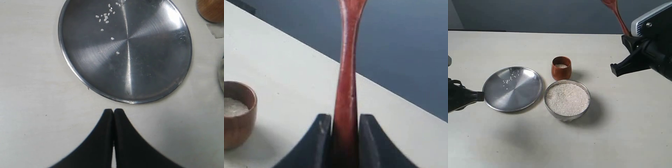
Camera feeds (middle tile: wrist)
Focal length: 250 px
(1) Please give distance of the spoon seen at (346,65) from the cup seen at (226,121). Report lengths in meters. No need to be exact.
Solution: 0.26 m
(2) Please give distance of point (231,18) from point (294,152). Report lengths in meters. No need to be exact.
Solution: 0.63 m
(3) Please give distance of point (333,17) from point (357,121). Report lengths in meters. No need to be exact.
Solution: 0.80 m
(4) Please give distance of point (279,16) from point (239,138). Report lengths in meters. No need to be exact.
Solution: 0.70 m
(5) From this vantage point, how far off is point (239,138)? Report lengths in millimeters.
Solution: 357 mm
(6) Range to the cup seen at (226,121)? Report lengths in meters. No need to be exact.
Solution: 0.33 m
